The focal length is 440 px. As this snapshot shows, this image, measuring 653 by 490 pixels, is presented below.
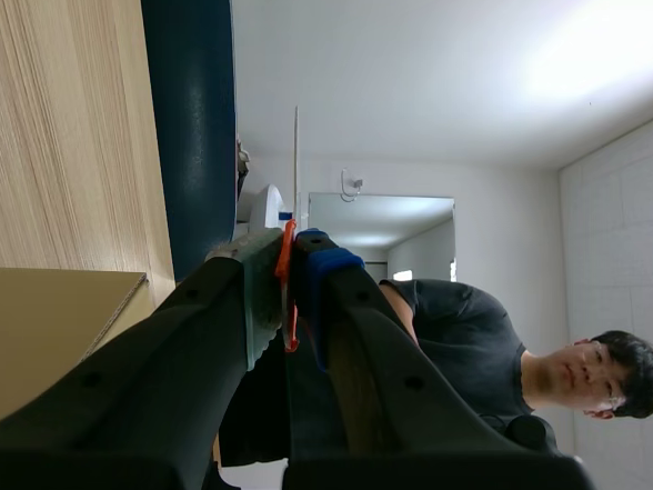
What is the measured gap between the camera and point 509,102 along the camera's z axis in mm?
1863

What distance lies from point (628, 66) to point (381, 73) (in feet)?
2.95

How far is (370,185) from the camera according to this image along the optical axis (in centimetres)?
266.1

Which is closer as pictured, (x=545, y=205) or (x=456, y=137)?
(x=456, y=137)

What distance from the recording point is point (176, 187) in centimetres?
55.5

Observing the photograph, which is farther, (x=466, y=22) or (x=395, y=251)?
(x=395, y=251)

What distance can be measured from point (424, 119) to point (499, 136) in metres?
0.45

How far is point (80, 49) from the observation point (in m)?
0.32

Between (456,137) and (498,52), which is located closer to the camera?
(498,52)

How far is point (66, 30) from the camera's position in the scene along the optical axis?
30.4 centimetres

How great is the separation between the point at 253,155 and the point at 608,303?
2109mm

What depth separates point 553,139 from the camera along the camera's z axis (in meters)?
2.21

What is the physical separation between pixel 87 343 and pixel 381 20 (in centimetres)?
145.7

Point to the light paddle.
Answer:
(284, 256)

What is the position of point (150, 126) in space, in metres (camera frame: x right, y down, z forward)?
(-0.193, -0.131, 0.475)

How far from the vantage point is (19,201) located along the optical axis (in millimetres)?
264

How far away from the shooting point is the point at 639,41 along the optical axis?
4.602 feet

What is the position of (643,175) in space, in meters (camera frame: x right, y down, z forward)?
(1.468, -0.324, 1.961)
